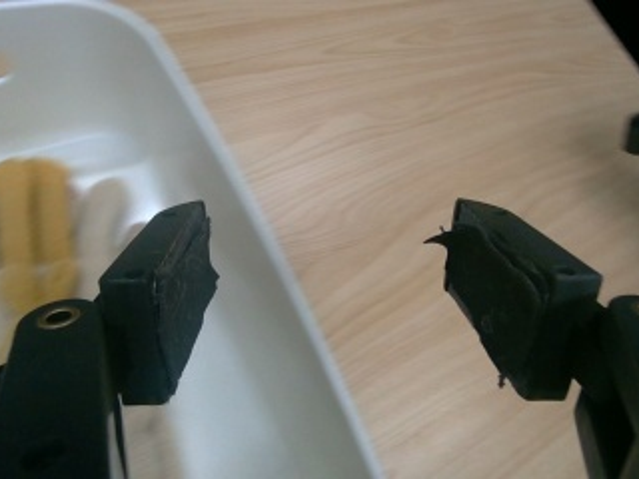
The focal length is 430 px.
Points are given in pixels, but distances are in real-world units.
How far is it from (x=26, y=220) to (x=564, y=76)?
0.516 meters

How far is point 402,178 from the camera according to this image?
343 mm

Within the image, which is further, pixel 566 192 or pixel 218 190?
pixel 566 192

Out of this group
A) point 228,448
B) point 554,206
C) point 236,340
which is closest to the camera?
point 228,448

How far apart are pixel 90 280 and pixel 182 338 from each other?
18.1 centimetres

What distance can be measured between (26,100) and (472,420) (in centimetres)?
34.0

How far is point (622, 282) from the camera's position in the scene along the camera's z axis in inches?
14.90

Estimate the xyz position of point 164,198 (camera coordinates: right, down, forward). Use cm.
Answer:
(-9.9, -2.6, 27.2)

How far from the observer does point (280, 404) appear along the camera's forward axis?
0.248 m

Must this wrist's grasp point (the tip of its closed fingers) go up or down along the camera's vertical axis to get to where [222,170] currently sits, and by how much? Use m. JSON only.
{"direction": "up", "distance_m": 0.053}

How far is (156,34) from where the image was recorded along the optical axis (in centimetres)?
31.5

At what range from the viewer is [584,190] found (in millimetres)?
409

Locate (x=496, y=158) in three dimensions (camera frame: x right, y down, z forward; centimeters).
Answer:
(15.5, -7.1, 38.8)

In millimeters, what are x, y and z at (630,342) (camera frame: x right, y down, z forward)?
(45, 15, 64)

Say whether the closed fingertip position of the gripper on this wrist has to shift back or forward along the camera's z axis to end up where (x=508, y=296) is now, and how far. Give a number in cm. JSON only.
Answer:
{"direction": "back", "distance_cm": 2.9}

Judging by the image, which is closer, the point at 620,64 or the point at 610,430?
the point at 610,430

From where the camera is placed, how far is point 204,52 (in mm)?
325

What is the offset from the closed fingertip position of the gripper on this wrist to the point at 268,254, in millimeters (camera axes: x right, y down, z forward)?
(-39, 3, 168)

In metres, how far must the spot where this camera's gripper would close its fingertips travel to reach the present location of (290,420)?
0.167

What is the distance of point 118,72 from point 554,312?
12.07 inches

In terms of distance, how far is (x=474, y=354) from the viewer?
301 millimetres

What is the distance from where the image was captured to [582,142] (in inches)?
17.25

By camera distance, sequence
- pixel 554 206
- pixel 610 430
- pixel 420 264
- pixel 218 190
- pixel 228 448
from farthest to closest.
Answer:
pixel 554 206, pixel 420 264, pixel 218 190, pixel 228 448, pixel 610 430

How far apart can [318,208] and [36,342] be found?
0.249 meters

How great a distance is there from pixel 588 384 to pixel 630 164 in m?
0.473

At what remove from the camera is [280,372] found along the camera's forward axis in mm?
255

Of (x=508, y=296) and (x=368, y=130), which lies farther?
(x=368, y=130)
